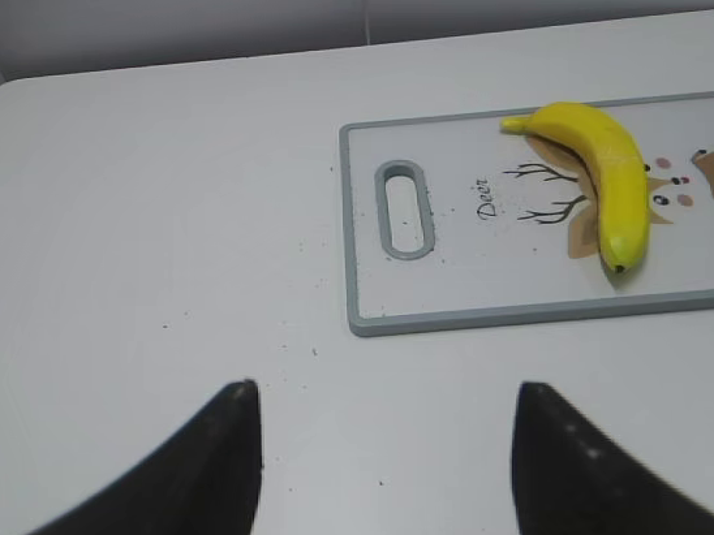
Relative to the camera, the cutting board at (x=476, y=307) sits at a depth of 424 millimetres.
Relative to the camera, point (x=233, y=257) sits at a depth of 480 millimetres.
Relative to the camera, the banana at (x=599, y=176) sits at a depth of 462 millimetres.
Relative to the camera, point (x=50, y=50) sits at a depth of 693 millimetres.
Relative to the camera, the white table at (x=151, y=227) sits at a depth of 510 millimetres.
Relative to the camera, point (x=457, y=352) sits at a depth of 410 millimetres.
